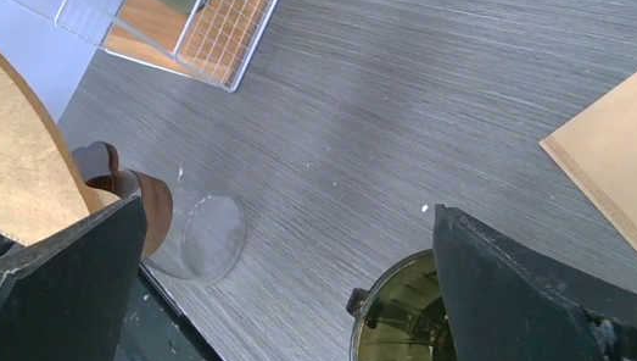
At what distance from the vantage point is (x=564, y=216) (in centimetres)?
31.5

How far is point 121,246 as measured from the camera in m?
0.131

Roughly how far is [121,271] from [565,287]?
10.0 centimetres

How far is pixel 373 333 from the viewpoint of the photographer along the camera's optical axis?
28.2 cm

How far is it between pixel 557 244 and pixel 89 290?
276 millimetres

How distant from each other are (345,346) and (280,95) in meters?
0.229

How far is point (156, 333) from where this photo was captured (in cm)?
49.4

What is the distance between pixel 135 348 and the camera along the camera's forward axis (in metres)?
0.504

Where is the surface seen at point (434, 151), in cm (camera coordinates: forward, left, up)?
(37.6, -8.1, 2.1)

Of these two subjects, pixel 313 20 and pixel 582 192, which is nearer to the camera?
pixel 582 192

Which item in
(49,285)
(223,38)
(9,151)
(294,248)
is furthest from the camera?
(223,38)

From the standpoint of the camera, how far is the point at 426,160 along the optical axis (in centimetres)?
37.8

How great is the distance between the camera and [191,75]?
569mm

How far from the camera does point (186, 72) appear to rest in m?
0.577

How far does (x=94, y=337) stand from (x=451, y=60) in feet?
1.093

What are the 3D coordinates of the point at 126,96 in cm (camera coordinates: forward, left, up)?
(65.4, 24.5, 10.6)

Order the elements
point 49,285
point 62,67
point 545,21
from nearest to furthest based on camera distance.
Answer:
1. point 49,285
2. point 545,21
3. point 62,67

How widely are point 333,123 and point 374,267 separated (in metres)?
0.126

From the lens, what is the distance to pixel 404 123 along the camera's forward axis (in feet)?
1.301

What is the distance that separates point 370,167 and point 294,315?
0.127 m

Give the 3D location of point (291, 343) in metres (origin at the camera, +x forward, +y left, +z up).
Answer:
(0.405, 0.021, -0.123)

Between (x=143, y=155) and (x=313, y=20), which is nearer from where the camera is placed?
(x=313, y=20)

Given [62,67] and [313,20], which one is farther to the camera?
[62,67]
